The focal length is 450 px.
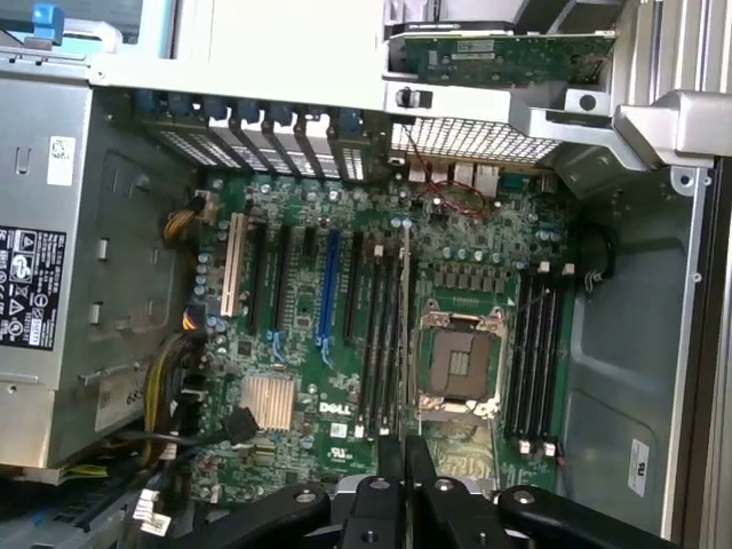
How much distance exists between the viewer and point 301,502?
9.0 centimetres

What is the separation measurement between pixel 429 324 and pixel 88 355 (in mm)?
246

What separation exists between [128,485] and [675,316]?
15.60 inches

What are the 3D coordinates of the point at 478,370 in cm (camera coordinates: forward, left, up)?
(38.0, -9.6, -7.6)

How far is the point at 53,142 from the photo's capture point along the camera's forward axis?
24.0 cm

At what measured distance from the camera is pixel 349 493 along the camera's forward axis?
100mm

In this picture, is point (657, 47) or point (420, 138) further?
point (657, 47)

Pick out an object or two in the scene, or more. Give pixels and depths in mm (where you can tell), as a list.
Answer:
- CPU socket [463,365]: 380 mm
- motherboard [309,378]: 384 mm
- ram [405,320]

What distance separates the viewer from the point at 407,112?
23.4 centimetres

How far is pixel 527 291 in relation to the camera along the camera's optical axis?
37.9 cm

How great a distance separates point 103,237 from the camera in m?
0.265

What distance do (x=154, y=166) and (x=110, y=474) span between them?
222mm

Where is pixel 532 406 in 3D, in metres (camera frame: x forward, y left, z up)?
(0.377, -0.141, -0.107)

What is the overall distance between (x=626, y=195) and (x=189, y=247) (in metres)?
0.333

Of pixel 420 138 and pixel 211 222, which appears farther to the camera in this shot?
pixel 211 222

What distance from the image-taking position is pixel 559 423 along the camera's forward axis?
376 millimetres

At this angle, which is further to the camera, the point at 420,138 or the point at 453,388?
the point at 453,388

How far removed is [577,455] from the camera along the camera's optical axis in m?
0.347
